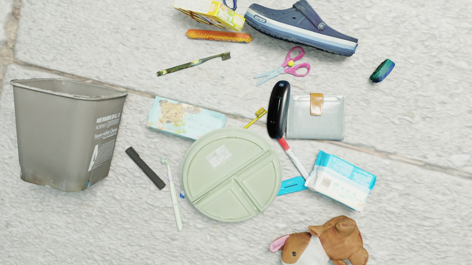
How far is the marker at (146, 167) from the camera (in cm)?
83.7
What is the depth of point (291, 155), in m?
0.778
